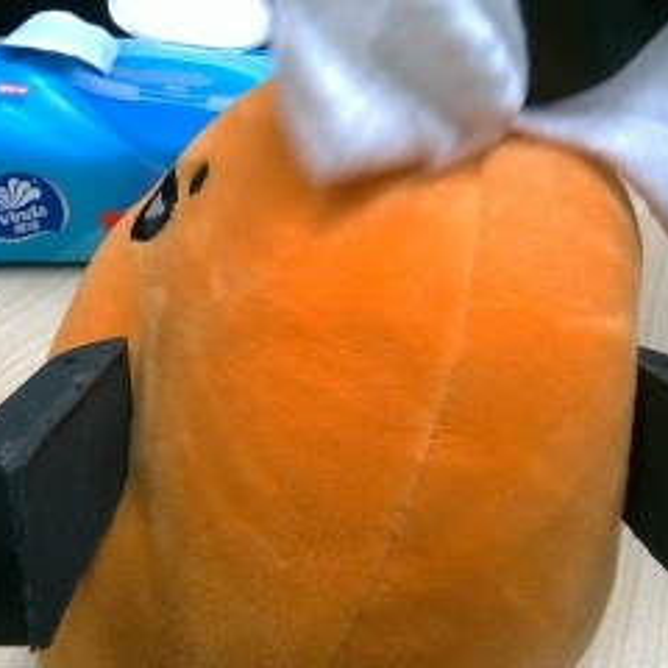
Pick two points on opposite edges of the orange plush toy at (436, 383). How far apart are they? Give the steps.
Actual span ~ 6.5 cm
Edges: (131, 373), (632, 391)
Span in the image = sqrt((632 - 131)**2 + (391 - 373)**2) = 501 px
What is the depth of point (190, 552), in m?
0.074
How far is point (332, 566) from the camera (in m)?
0.067
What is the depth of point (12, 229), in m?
0.243
